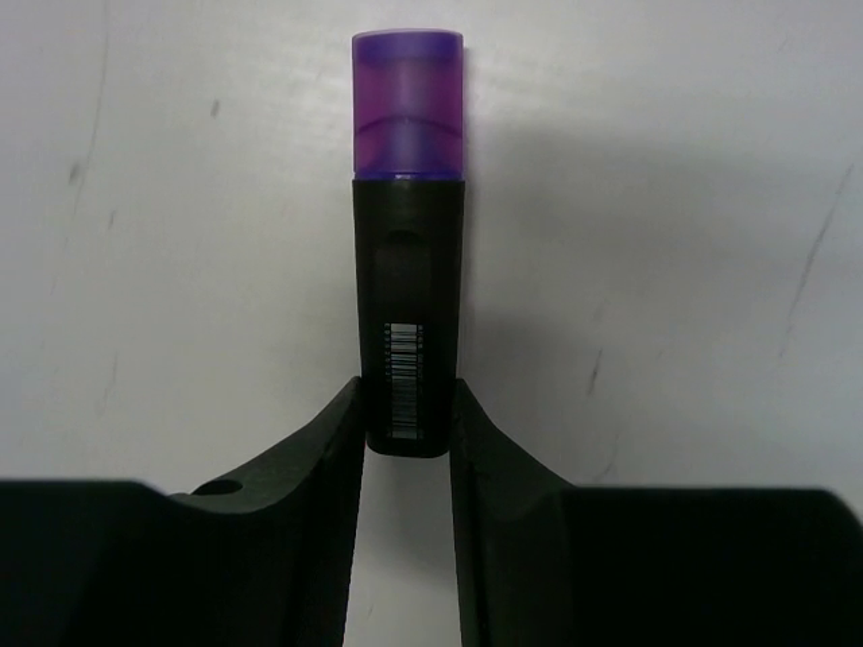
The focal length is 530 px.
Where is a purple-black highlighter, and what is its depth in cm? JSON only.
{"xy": [409, 70], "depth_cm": 11.4}
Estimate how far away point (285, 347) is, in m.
0.156
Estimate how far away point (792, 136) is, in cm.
12.6
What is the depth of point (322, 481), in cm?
8.2
